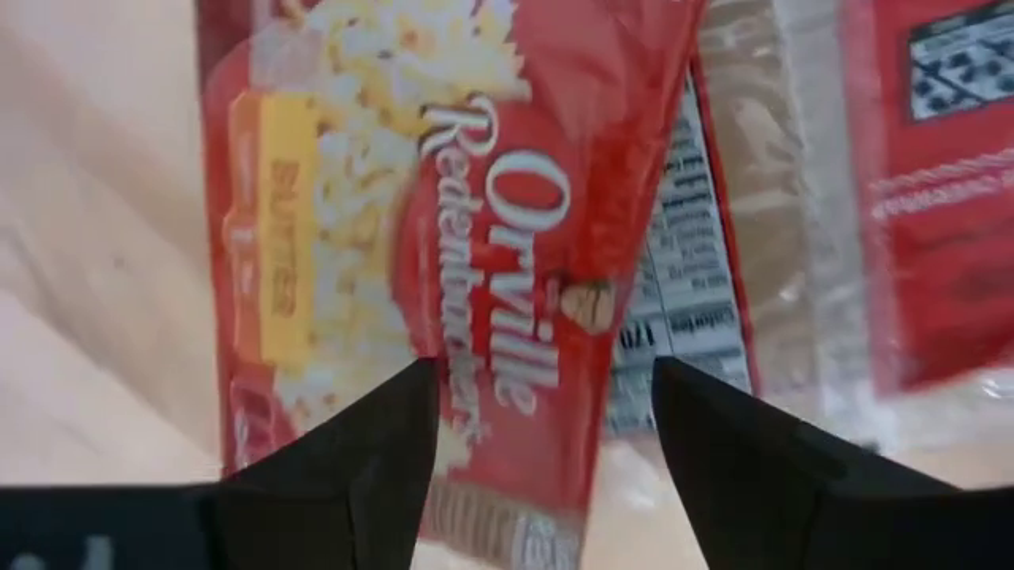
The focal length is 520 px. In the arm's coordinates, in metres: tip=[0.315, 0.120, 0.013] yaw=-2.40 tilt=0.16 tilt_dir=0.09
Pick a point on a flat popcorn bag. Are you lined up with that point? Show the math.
Flat popcorn bag: at (523, 414)
Going straight down, the gripper lands at: (554, 374)
Offset right in the picture ≈ -0.006 m
Offset up in the picture ≈ -0.007 m
Picture right, in the arm's axes = (cos(yaw), sin(yaw)) = (cos(-2.40), sin(-2.40)) = (-0.737, -0.675)
Picture up, in the arm's axes = (-sin(yaw), cos(yaw)) = (0.675, -0.737)
Move = offset right × picture right + offset up × picture up = -0.006 × (-0.737, -0.675) + (-0.007) × (0.675, -0.737) = (0.000, 0.009) m
New position = tip + move = (0.315, 0.120) + (0.000, 0.009) = (0.315, 0.129) m
Distance to move = √(0.000² + 0.009²) = 0.009 m
Lined up (within 0.02 m)? 0.009 < 0.02, so yes
